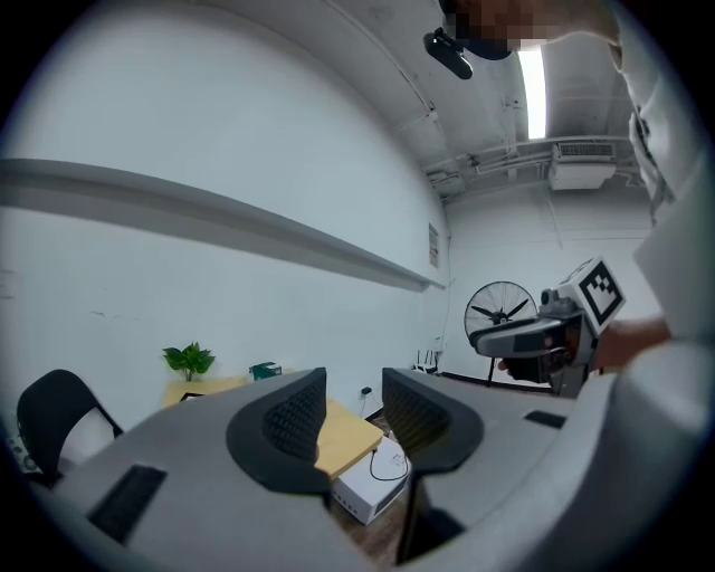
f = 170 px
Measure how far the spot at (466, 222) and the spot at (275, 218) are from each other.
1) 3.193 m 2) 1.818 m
1

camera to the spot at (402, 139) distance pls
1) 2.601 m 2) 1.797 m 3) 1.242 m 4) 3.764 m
2

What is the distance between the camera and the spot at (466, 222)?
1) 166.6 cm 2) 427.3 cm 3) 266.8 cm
3

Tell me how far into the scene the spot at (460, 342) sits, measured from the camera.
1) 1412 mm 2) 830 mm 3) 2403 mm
3

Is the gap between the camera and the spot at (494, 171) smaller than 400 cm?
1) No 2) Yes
2

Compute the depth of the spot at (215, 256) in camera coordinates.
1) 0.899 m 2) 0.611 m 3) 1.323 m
2

